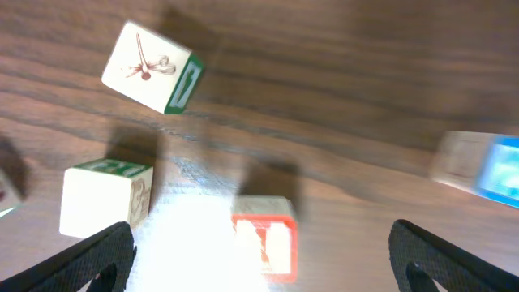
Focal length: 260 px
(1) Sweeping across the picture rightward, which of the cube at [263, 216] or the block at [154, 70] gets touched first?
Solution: the block
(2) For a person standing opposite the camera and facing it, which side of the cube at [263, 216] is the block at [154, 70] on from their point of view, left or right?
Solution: right
